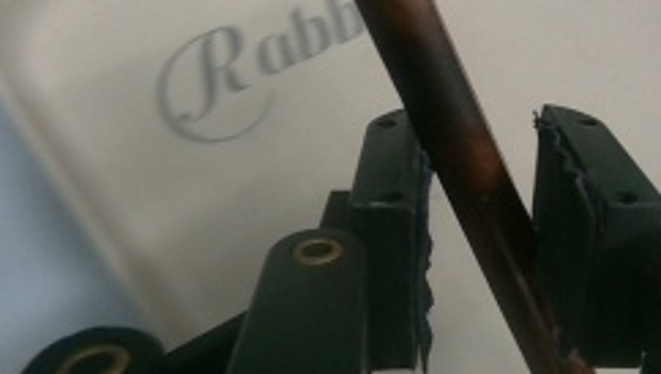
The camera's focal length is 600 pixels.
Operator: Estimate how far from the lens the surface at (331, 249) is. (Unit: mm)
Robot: ~77 mm
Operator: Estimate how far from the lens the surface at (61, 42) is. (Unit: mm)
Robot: ~161 mm
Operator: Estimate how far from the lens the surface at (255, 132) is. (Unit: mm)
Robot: ~163 mm
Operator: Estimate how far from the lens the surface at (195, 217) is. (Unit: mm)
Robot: ~151 mm
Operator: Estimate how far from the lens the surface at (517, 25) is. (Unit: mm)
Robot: ~199 mm
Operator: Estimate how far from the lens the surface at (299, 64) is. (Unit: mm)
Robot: ~174 mm
